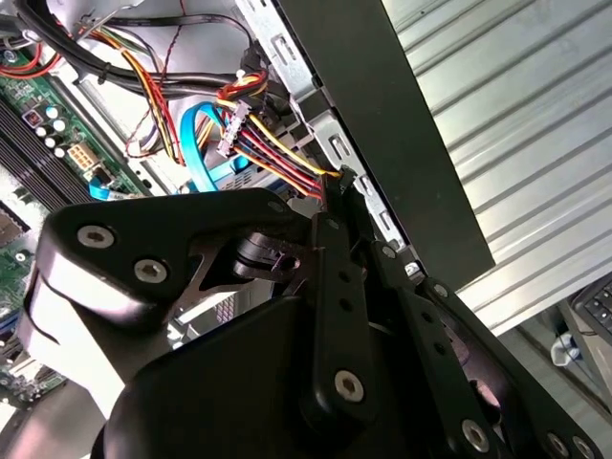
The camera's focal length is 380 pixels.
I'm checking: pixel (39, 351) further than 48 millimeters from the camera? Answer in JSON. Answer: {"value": true}
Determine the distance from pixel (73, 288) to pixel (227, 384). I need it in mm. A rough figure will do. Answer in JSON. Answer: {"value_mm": 34}
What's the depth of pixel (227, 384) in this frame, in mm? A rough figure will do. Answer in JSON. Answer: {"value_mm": 63}
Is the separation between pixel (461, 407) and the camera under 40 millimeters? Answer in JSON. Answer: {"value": false}
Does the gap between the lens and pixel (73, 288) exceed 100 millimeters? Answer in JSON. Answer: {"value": false}
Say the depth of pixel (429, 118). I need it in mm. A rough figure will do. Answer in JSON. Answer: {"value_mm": 166}
